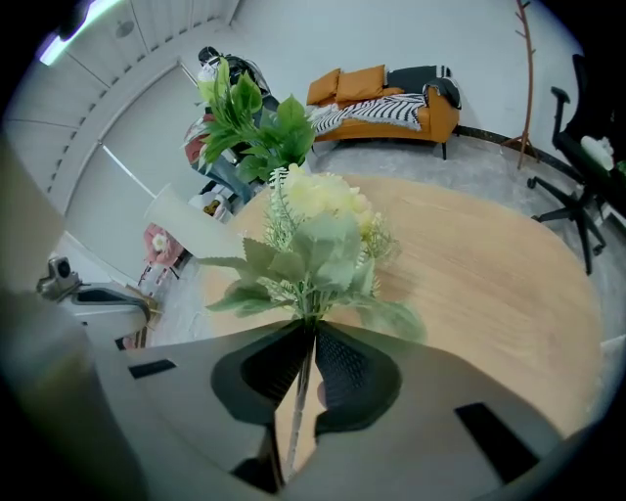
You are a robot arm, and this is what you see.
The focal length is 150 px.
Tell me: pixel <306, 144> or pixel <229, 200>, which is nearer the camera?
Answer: pixel <306, 144>
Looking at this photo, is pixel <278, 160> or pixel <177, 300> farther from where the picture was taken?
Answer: pixel <177, 300>
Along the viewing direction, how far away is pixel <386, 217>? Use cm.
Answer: 23.6
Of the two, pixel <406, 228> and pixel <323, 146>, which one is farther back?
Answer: pixel <323, 146>
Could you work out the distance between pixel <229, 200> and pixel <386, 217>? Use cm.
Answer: 274.8
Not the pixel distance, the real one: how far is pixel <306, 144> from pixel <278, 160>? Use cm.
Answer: 7.9
